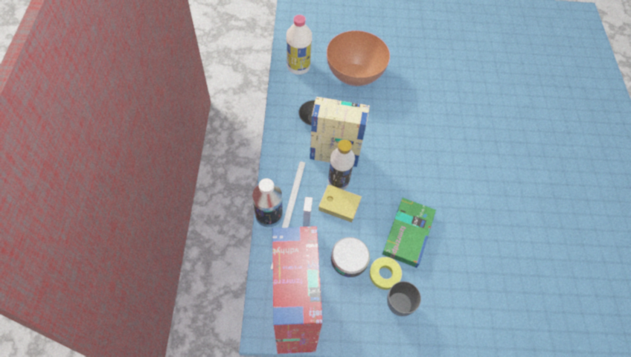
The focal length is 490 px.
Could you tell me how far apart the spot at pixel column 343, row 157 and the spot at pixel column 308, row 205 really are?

138 millimeters

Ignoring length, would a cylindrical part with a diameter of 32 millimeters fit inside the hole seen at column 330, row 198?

no

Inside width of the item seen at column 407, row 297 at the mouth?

65 millimeters

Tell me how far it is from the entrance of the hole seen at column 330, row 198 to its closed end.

9 millimeters

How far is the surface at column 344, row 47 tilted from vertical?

32°

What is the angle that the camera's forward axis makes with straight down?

30°

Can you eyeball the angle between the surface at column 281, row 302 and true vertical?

90°

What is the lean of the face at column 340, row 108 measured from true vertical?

90°

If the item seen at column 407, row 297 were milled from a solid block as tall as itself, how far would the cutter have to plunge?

53 millimeters

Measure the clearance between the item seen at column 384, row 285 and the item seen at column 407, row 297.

8 millimeters

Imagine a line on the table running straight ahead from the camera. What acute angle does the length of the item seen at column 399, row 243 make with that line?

18°

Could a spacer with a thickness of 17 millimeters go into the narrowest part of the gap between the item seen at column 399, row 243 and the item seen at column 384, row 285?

no

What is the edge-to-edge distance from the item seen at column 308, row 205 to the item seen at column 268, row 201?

52 millimeters

